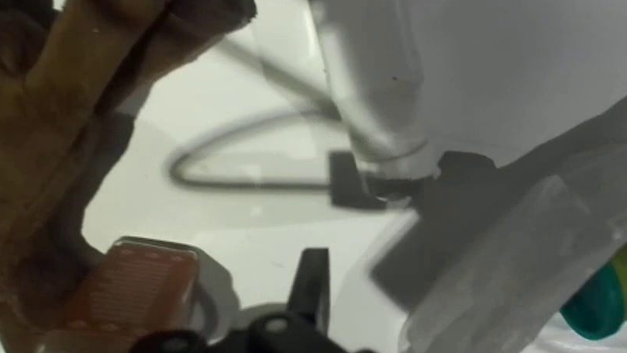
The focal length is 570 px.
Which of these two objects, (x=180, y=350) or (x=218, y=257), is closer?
(x=180, y=350)

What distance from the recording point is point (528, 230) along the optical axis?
24.4 centimetres

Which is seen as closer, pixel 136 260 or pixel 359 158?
pixel 359 158

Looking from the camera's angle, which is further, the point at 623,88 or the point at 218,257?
the point at 218,257

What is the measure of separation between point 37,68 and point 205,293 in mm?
142

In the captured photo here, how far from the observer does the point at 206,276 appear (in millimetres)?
301

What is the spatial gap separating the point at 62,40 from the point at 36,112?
0.027m

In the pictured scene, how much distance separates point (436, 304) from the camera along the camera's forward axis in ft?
0.897

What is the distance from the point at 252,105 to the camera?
10.28 inches

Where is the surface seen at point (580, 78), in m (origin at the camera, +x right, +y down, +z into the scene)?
(0.122, -0.045, 0.249)

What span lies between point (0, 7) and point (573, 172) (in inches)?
9.55

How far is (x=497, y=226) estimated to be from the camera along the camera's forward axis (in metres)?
0.277

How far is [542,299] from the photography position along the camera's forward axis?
22.0 centimetres

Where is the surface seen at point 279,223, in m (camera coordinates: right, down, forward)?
(-0.016, 0.023, 0.286)

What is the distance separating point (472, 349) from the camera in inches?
8.97

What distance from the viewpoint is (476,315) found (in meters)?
0.232

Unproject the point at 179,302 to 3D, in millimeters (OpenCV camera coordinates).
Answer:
(-59, 56, 260)

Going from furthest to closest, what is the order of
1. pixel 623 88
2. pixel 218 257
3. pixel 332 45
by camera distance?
pixel 218 257
pixel 623 88
pixel 332 45

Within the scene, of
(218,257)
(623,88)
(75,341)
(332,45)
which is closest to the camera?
(332,45)

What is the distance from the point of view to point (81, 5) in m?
0.201

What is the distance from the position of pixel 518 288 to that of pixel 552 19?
117mm

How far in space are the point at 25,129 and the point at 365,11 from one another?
12.7 centimetres

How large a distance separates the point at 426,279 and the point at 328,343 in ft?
0.649
